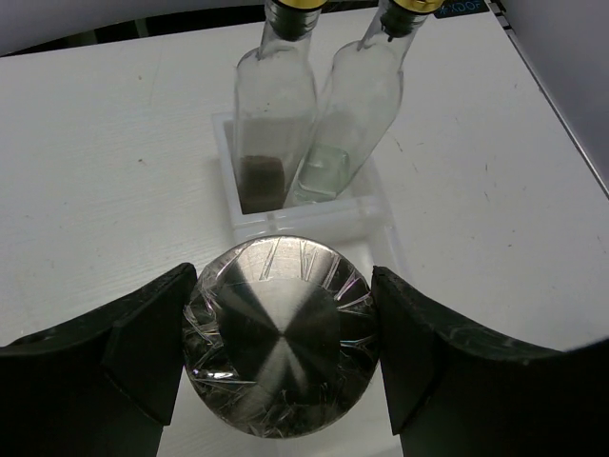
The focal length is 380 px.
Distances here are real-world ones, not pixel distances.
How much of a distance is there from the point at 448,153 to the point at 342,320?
440 mm

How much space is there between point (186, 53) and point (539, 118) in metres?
0.51

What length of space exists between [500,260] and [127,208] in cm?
44.6

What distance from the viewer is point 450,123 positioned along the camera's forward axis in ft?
1.71

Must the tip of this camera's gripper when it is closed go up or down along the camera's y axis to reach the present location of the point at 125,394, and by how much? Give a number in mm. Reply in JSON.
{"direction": "down", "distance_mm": 22}

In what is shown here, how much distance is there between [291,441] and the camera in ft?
1.18

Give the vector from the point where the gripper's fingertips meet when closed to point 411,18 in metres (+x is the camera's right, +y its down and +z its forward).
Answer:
(0.069, -0.136, 0.057)

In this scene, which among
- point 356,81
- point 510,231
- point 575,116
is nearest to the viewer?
point 356,81

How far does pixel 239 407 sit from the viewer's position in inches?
4.84

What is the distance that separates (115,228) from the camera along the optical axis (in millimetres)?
390

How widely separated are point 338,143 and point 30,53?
0.41m

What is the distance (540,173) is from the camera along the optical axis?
0.52 meters

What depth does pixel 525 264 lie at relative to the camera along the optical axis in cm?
47.1

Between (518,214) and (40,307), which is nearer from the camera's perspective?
(40,307)

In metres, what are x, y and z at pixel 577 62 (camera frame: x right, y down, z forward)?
(0.437, -0.265, 0.577)

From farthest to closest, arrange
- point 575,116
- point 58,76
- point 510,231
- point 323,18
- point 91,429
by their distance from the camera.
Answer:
point 575,116 > point 323,18 > point 510,231 > point 58,76 > point 91,429

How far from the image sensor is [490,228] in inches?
18.83

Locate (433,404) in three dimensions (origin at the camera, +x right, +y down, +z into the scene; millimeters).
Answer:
(29, 37, 80)

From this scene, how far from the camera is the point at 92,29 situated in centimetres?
47.6

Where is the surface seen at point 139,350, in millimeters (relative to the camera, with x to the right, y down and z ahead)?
(-41, 31, 96)

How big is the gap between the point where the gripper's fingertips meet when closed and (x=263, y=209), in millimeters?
245

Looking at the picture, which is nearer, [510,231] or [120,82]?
[120,82]

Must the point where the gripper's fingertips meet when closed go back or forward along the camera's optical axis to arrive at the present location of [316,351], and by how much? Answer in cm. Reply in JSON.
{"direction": "back", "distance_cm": 2.3}

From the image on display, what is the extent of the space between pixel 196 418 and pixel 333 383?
0.28 metres

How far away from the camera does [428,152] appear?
49.7cm

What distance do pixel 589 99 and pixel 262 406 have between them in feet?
2.31
